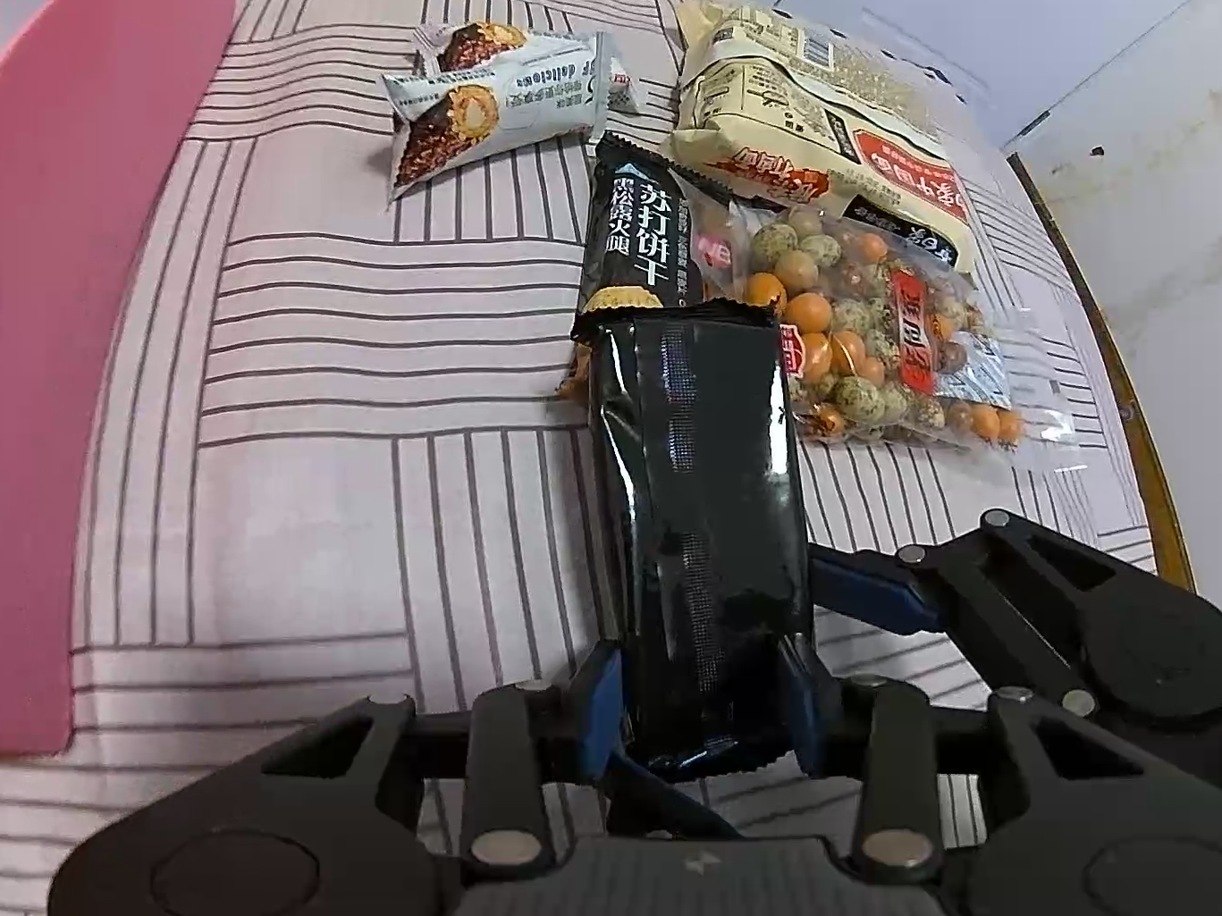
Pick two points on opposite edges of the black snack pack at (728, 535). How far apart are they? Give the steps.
True size: about 4.7 cm
Opposite edges: (612, 548), (804, 528)
Apparent size = sqrt((804 - 612)^2 + (548 - 528)^2) = 193 px
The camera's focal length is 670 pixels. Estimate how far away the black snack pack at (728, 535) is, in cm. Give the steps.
Distance from the camera = focal length * true size / apparent size = 670 * 4.7 / 193 = 16.3 cm
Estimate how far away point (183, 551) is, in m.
0.135
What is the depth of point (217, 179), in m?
0.167
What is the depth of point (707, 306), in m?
0.165
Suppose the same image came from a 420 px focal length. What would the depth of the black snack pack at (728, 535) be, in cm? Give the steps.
Distance from the camera = focal length * true size / apparent size = 420 * 4.7 / 193 = 10.2 cm
